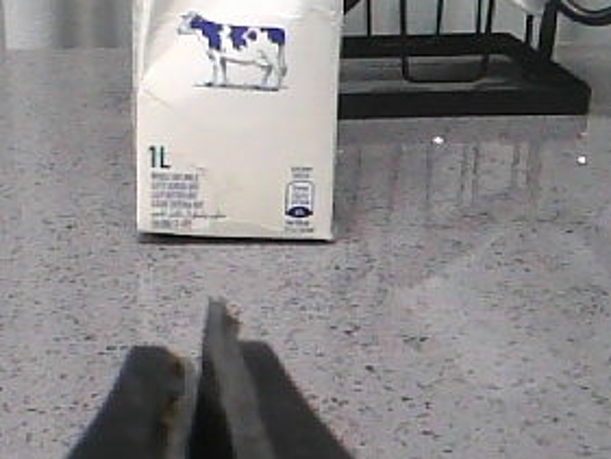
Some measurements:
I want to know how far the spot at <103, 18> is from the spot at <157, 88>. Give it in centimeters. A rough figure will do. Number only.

36

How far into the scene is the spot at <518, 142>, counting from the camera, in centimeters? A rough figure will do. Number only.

53

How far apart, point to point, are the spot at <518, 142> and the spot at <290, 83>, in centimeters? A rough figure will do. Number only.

19

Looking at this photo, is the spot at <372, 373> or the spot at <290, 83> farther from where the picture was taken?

spot at <290, 83>

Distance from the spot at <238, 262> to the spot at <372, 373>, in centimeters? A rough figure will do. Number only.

9

